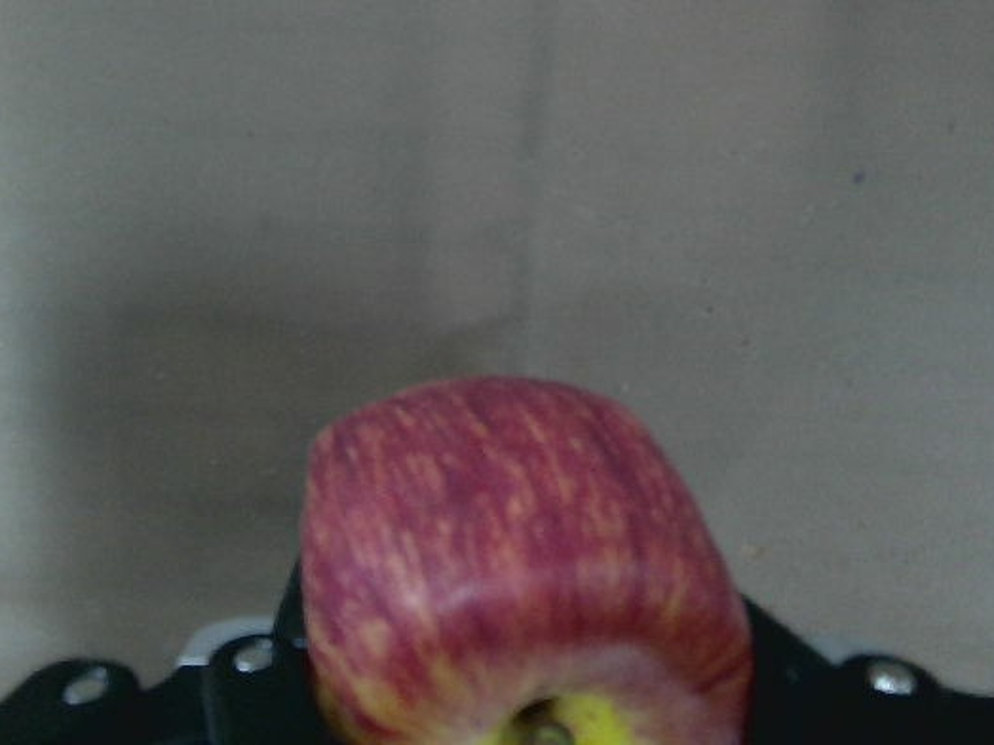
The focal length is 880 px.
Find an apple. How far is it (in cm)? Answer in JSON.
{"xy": [517, 584], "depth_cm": 11.4}
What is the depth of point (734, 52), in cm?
15.5
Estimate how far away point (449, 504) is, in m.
0.122
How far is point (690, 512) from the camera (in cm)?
13.6
